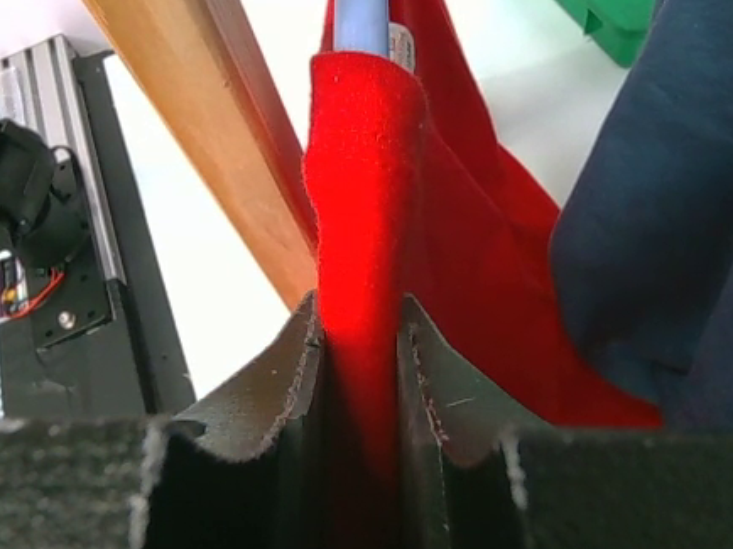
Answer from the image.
Query: Compute the depth of the point at x=254, y=10 in camera coordinates. Roughly is fine. Say it as you would aloud.
Result: seven hundred fifty millimetres
Query: Tell me how far into the scene the point at x=342, y=183 sits, measured from the camera. Roughly is fine. Say it as you would aloud.
Result: one hundred seventeen millimetres
Query: Estimate depth: the point at x=73, y=364. Roughly is fine. Say it as you would aloud.
Result: five hundred sixty-six millimetres
Query: Would you say the point at x=627, y=330 is behind the point at x=281, y=59, depth-wise, from the camera's view?
Result: nope
Query: What is the depth value of the point at x=282, y=168? Roughly is fine. Say it as you would aloud.
Result: one hundred thirty-six millimetres
